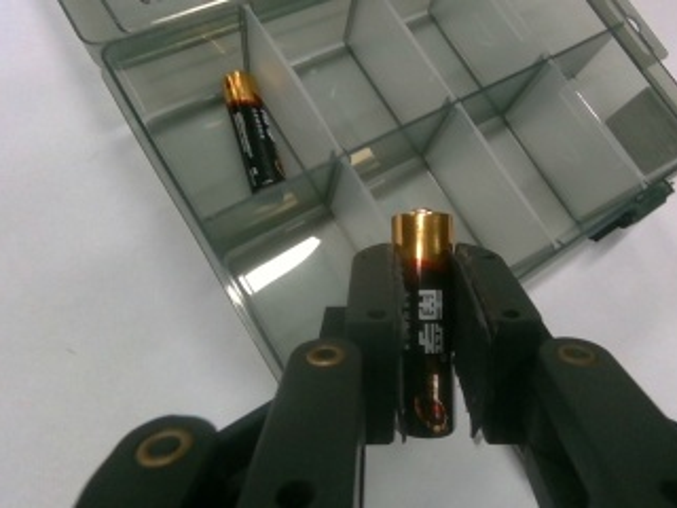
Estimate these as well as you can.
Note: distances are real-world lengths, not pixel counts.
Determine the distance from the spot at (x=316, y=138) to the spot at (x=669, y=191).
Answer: Straight line: 0.140 metres.
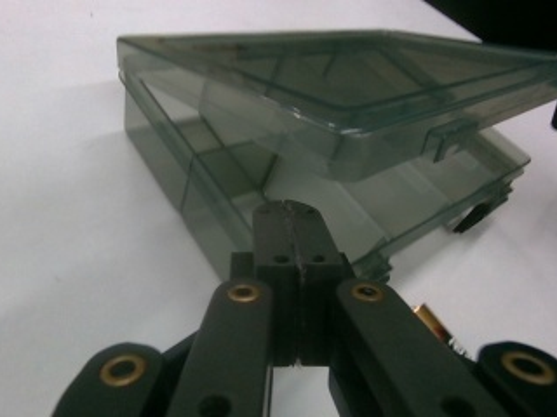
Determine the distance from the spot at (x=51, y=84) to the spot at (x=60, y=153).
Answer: Straight line: 0.054 metres.
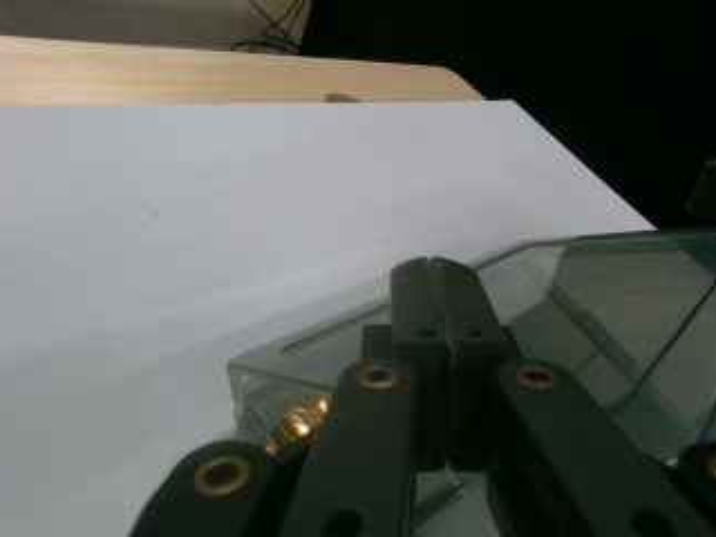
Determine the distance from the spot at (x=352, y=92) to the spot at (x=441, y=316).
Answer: Straight line: 0.429 metres.
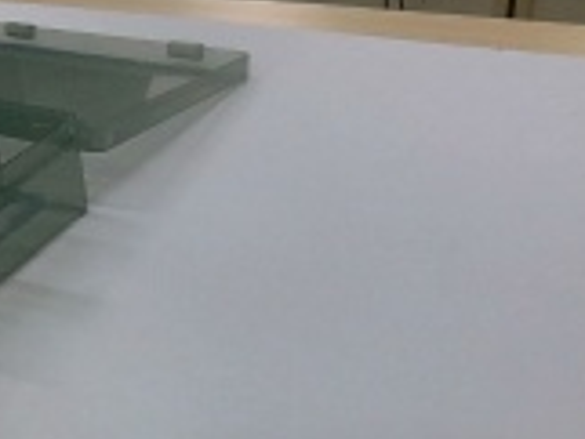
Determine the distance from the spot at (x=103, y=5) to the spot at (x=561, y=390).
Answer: Straight line: 0.470 metres.
